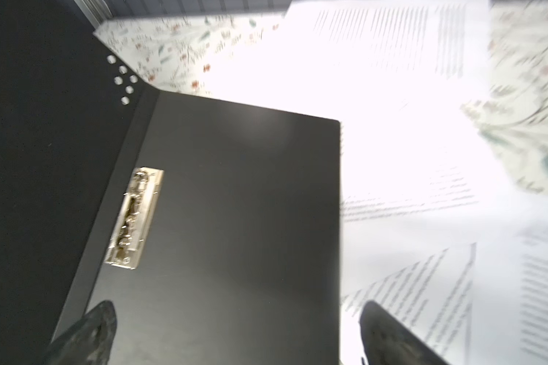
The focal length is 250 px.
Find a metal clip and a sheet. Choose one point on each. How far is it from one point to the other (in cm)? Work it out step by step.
Metal clip: pixel (131, 230), depth ≈ 24.5 cm
Sheet: pixel (517, 281), depth ≈ 20.8 cm
Difference across the image ≈ 34.6 cm
Depth difference = 24.5 - 20.8 = 3.7 cm
Straight-line distance = √(difference across the image² + depth difference²) = √(34.6² + 3.7²) = 34.8 cm
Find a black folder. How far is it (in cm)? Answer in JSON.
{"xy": [26, 138], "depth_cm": 19.7}
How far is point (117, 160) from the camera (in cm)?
26.3
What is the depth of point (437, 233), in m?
0.239
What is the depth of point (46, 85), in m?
0.209
